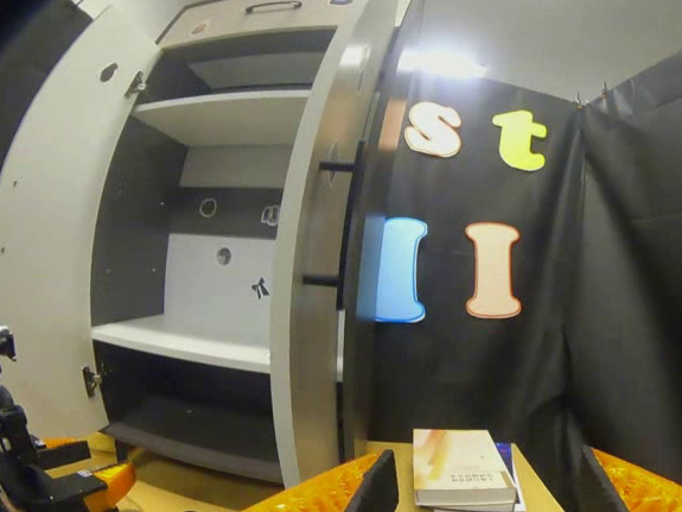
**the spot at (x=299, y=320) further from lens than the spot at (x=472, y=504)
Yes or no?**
No

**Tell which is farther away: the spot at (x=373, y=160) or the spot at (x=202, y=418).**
The spot at (x=202, y=418)

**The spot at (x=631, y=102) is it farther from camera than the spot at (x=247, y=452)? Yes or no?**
Yes

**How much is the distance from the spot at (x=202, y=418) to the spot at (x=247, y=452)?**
Around 17.3 cm

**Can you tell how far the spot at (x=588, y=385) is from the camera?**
Around 82.3 cm

